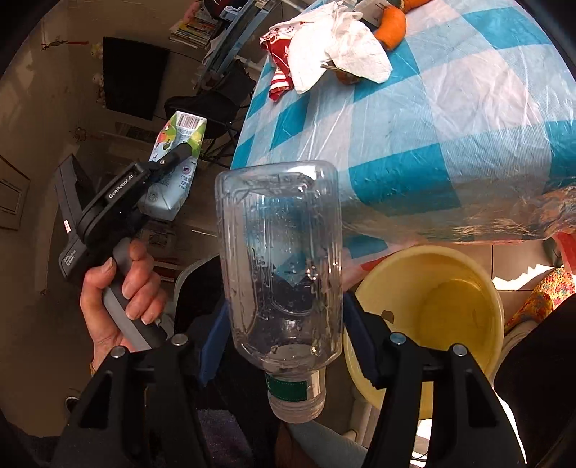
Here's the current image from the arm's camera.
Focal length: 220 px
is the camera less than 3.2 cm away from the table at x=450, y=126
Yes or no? No.
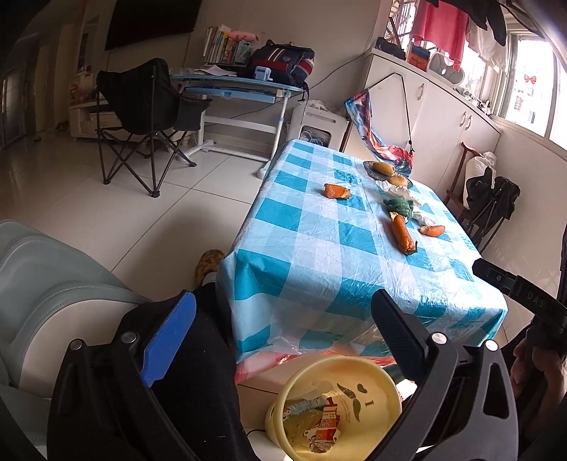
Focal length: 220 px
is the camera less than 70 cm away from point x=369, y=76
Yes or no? No.
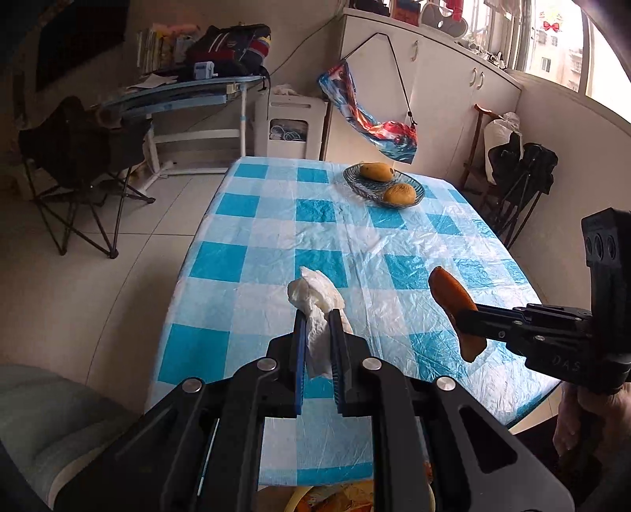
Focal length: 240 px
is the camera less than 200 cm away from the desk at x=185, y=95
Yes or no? Yes.
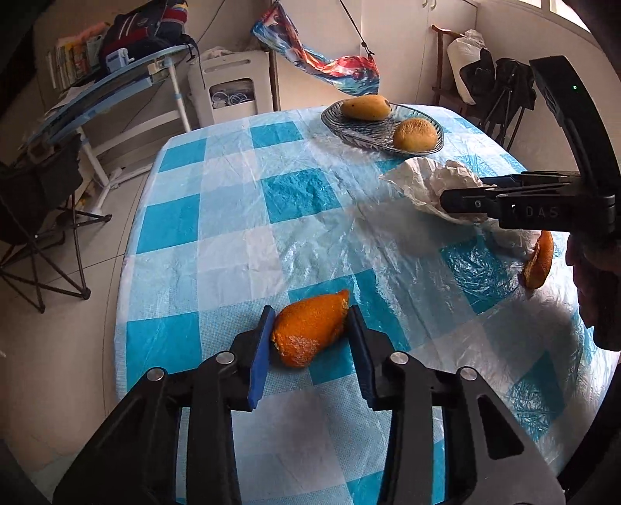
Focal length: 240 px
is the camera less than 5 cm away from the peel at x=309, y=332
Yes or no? No.
